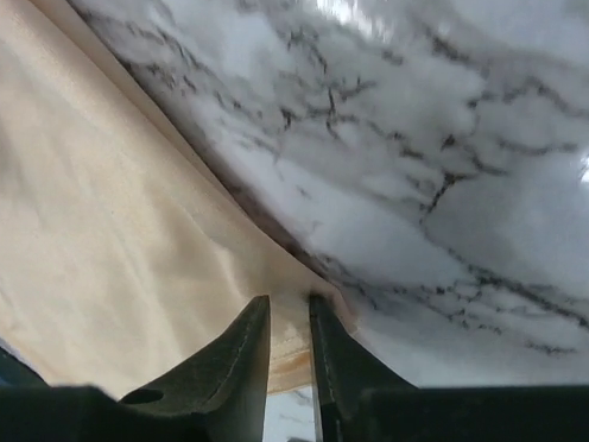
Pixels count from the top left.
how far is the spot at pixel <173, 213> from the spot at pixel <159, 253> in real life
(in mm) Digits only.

22

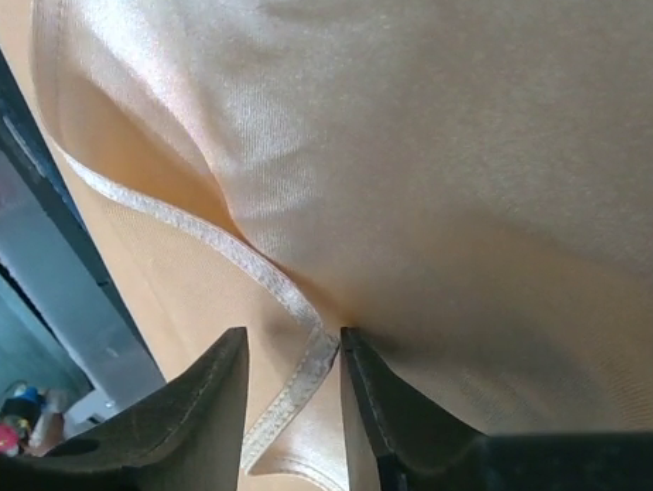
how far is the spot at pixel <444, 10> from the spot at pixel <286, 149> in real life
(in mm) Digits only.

51

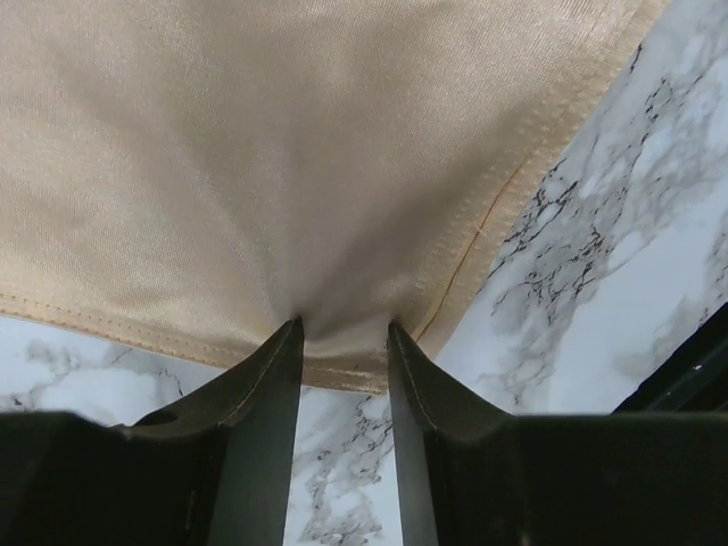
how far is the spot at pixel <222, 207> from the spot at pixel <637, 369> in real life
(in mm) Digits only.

154

